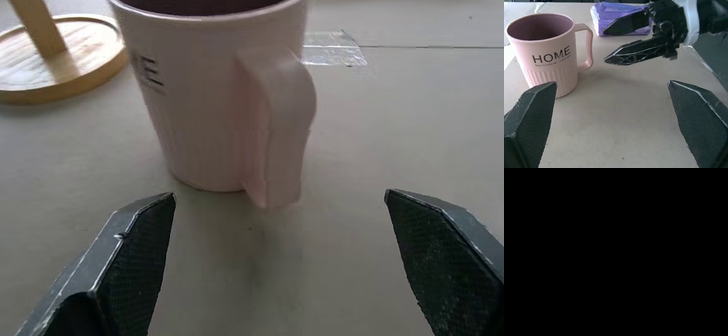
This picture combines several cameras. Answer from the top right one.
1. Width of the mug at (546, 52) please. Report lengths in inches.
approximately 4.0 in
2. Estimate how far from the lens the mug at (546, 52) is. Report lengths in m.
approximately 0.172 m
